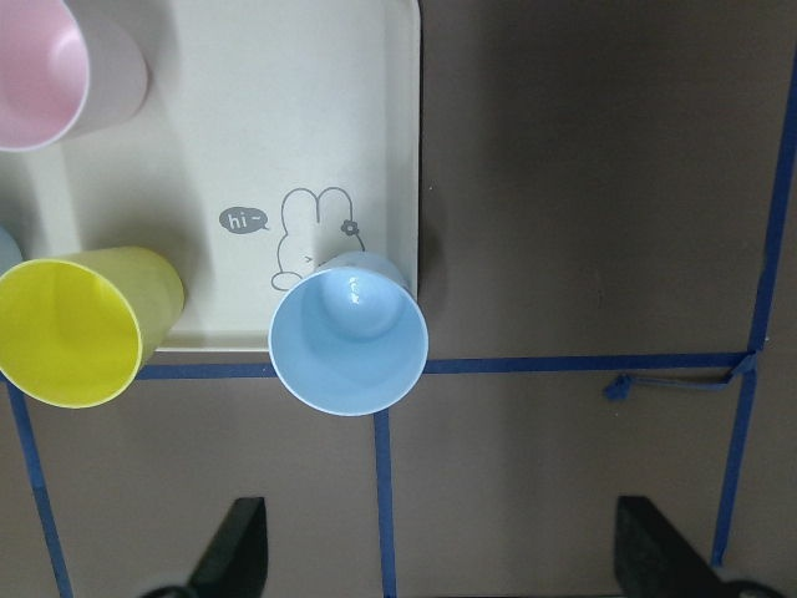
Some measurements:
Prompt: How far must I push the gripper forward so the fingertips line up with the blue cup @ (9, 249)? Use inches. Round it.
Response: 7 inches

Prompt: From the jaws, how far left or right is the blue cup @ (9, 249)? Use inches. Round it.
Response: 10 inches to the left

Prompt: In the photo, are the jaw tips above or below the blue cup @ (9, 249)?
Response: below

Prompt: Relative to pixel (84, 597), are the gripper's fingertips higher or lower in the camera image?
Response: higher

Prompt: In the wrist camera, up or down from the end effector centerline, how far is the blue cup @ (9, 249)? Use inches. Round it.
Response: 3 inches up

